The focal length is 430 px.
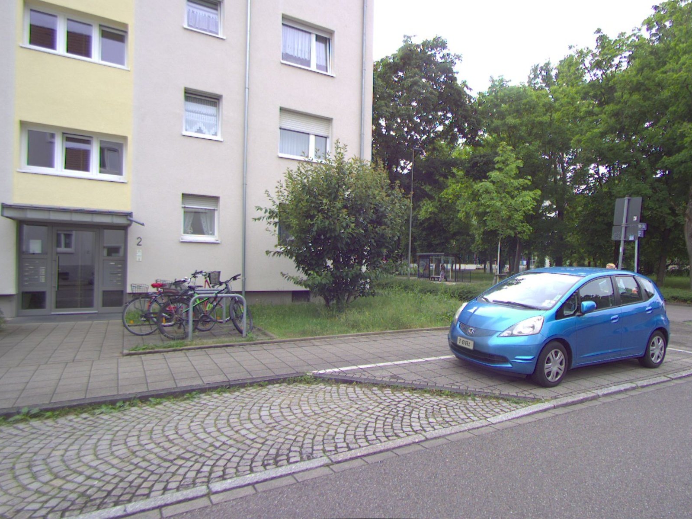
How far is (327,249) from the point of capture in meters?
9.83

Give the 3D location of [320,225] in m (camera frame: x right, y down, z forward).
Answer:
(-0.56, -0.73, 9.76)

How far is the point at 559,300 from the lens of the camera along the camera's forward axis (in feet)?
18.4

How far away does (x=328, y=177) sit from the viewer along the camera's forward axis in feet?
31.9

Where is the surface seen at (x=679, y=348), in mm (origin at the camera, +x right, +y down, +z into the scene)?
(6240, 1600, 7557)

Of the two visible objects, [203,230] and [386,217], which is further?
[203,230]

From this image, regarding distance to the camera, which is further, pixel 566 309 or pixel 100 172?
pixel 100 172

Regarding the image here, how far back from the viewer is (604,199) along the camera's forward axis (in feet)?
81.4

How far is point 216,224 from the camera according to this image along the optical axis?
12219 millimetres

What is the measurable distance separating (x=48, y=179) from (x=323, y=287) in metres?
6.84

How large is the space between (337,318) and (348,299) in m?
3.00

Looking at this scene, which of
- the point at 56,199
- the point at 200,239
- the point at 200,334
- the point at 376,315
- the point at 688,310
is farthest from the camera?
the point at 688,310

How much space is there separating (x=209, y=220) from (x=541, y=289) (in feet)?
30.3

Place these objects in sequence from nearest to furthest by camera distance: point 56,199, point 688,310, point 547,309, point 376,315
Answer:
1. point 547,309
2. point 376,315
3. point 56,199
4. point 688,310

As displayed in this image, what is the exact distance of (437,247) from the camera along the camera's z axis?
45947 mm

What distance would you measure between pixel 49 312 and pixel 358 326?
7525 millimetres

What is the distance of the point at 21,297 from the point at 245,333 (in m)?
8.32

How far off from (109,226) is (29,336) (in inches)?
206

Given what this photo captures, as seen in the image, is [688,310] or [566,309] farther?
[688,310]

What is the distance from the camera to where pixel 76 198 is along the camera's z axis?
10.7m

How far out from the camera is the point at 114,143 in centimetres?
1301

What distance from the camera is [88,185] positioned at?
35.5ft

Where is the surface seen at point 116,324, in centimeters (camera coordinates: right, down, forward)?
(-471, 129, 911)
